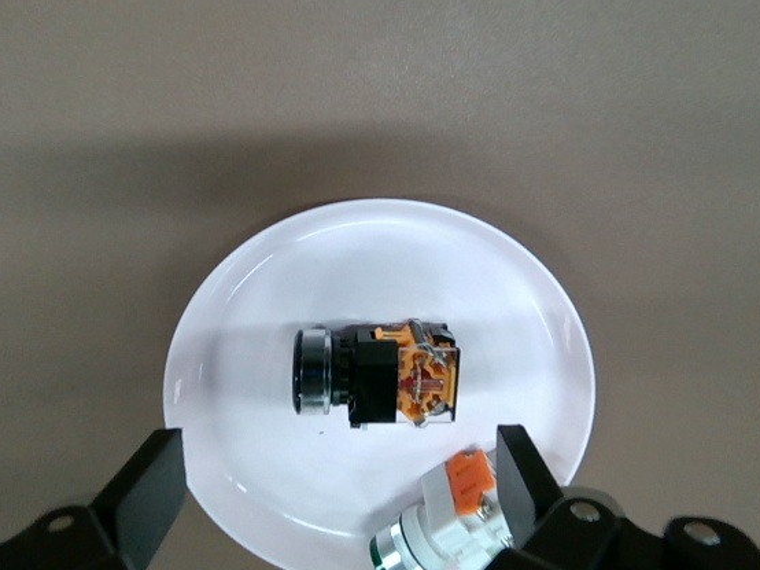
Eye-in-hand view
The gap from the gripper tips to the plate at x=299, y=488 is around 11 centimetres.
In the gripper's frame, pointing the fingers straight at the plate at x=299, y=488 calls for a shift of 2 centimetres to the left and 7 centimetres down.
